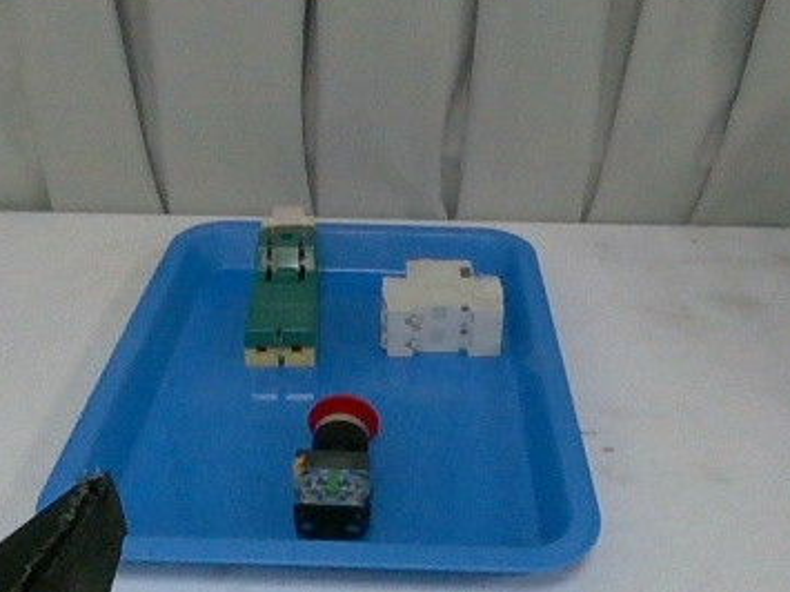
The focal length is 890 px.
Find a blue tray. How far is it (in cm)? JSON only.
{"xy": [484, 488], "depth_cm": 47.2}
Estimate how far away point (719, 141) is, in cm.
69.1
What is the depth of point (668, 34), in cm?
64.1
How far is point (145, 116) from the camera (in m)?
0.68
